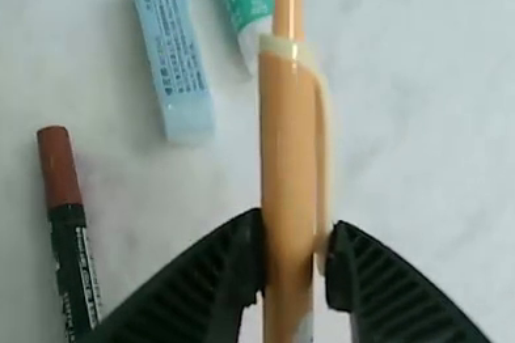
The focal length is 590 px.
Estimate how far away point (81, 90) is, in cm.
21.3
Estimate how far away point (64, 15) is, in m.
0.223
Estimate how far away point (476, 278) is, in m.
0.227
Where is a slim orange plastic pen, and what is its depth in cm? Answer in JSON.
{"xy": [288, 144], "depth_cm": 13.4}
